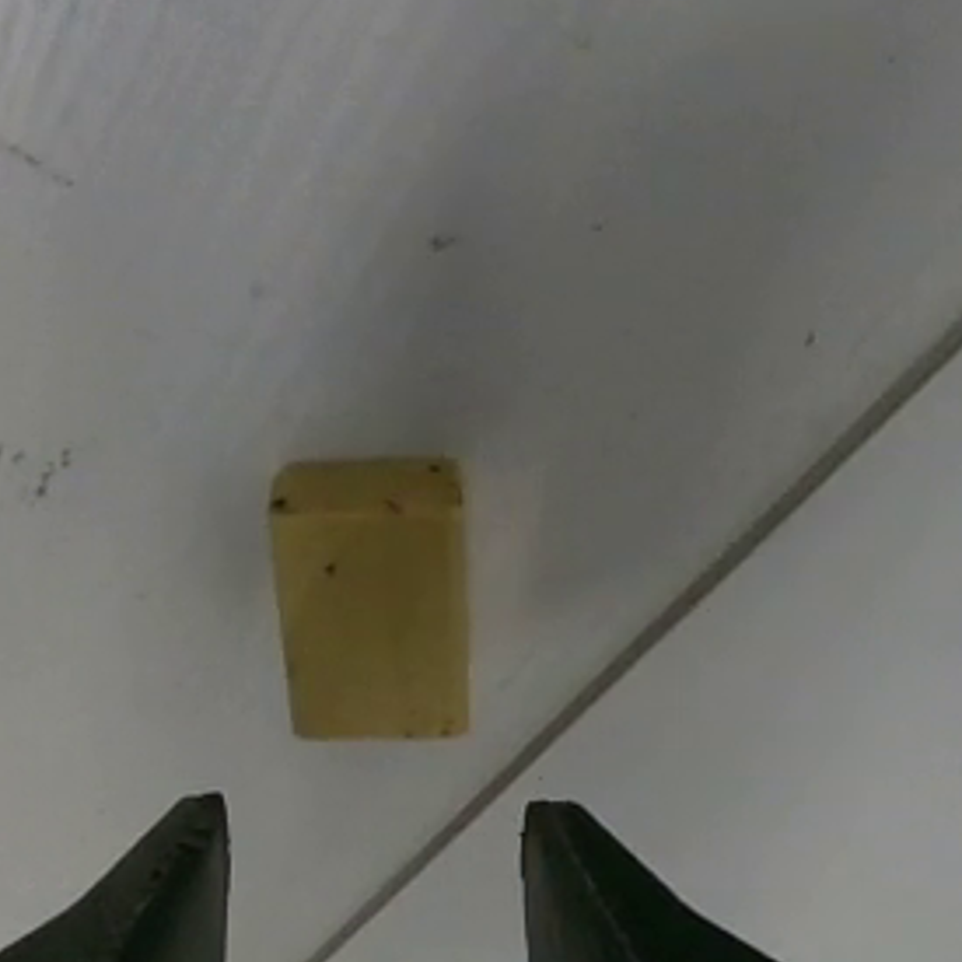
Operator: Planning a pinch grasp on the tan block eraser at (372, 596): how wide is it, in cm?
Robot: Around 2 centimetres.
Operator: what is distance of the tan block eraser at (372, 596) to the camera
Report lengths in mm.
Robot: Around 155 millimetres.
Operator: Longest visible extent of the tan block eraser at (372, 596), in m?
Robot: Around 0.03 metres.
